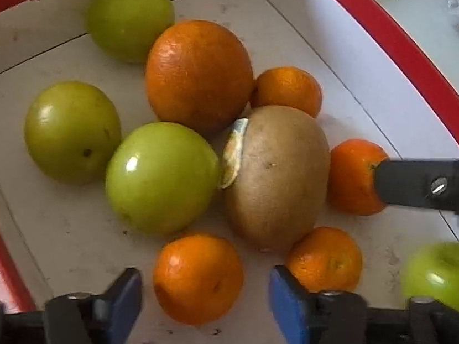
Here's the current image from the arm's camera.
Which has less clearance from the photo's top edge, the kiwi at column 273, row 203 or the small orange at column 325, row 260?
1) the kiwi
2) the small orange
1
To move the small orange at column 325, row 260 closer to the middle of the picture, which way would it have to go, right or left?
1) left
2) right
1
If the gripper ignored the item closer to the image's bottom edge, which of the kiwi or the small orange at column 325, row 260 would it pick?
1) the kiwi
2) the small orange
1
